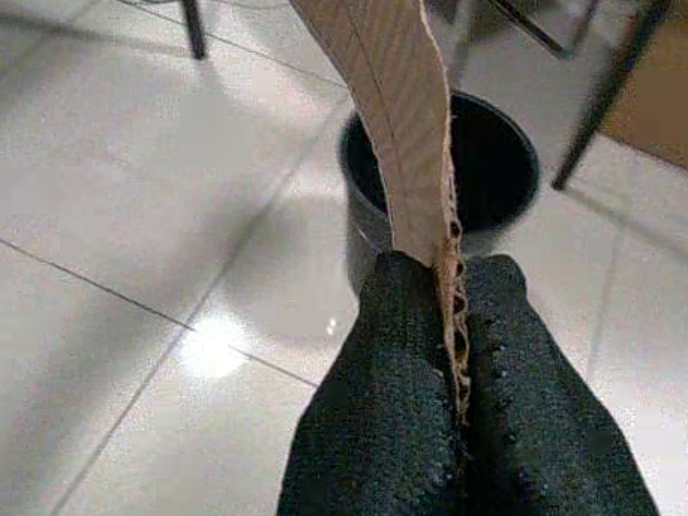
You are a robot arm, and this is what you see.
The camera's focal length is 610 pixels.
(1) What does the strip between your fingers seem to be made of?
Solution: Corrugated cardboard
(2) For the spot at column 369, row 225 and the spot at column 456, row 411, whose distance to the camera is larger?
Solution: the spot at column 369, row 225
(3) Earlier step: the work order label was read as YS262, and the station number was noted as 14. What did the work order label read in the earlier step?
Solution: The work order label read YS262.
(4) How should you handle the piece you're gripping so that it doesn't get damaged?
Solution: Hold it firmly but gently, since squeezing or bending it too hard could crush or crease it.
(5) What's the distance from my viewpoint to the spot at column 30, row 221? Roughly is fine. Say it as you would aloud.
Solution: thirty-six inches
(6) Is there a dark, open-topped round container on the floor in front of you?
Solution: Yes, a dark round container stands on the floor ahead.
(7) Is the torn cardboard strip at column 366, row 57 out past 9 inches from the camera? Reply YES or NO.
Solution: NO
